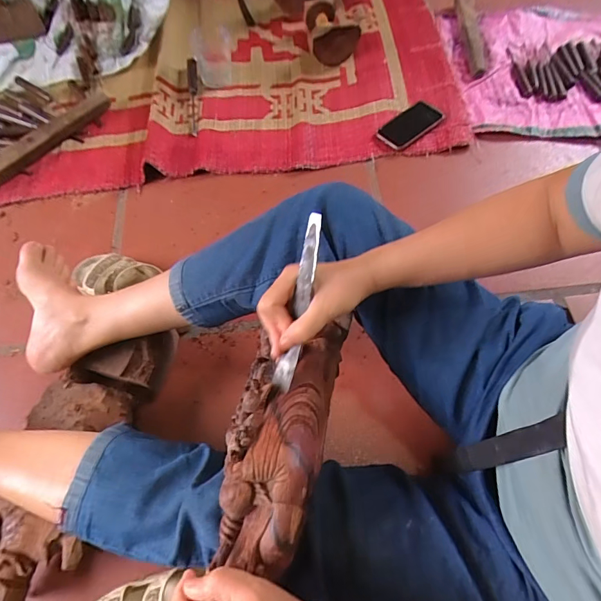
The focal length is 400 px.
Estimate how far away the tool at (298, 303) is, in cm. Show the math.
Opposite edges: (321, 214), (281, 392)
Real size across the view ~ 17.2 cm
Size in the image = sqrt((321 - 281)**2 + (392 - 214)**2) = 182 px
Depth = focal length * real size / size in the image = 400 * 17.2 / 182 = 37.8 cm
